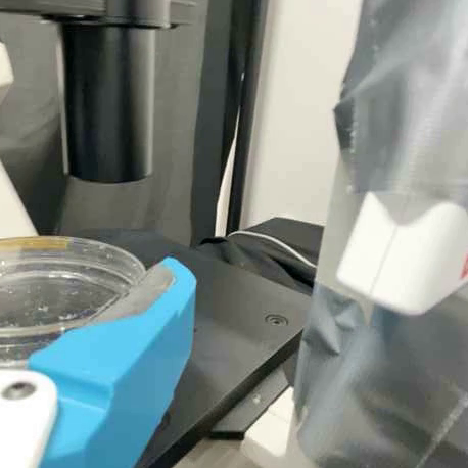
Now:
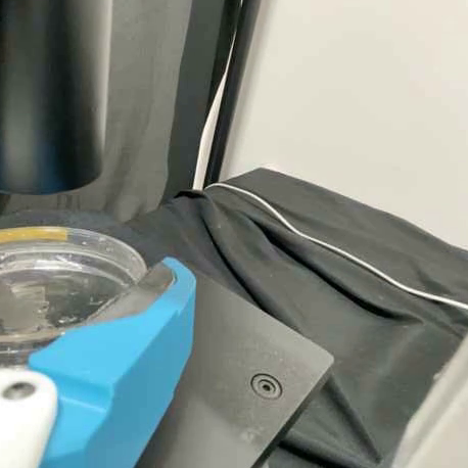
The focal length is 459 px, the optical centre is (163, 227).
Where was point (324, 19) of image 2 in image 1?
[315, 84]
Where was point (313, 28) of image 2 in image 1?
[306, 91]
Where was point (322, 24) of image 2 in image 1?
[314, 87]
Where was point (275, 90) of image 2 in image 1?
[280, 147]
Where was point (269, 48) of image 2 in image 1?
[271, 112]
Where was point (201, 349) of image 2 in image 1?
[225, 300]
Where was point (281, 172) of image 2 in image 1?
[295, 218]
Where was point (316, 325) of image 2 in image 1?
hidden
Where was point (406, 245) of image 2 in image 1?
hidden
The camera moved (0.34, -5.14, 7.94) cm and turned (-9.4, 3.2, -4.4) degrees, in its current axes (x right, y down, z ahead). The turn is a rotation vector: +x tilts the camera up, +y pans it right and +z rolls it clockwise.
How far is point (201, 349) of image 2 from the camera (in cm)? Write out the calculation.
Match in image 1: (225, 300)
Lens distortion: small
Corrected for the turn = (225, 300) rotated by (9.4, -3.2, 4.4) degrees = (196, 227)
Parallax in y = 227 - 349 = -122 px
Pixels from centre = 227 - 227 = 0 px
Depth = (focal length × move down - pixels from centre × move ahead) / parallax = (459 × (-5.14) - 0 × 7.94) / (-122) = (-2359.26 - 0) / (-122) = -2359.26 / (-122) = 19.3 cm
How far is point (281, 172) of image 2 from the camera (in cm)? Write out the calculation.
Match in image 1: (295, 218)
Lens distortion: small
Corrected for the turn = (295, 218) rotated by (9.4, -3.2, 4.4) degrees = (273, 152)
Parallax in y = 152 - 172 = -20 px
Pixels from centre = 152 - 227 = -75 px
Depth = (focal length × move down - pixels from centre × move ahead) / parallax = (459 × (-5.14) - (-75) × 7.94) / (-20) = (-2359.26 - (-595.5)) / (-20) = -1763.76 / (-20) = 88.2 cm
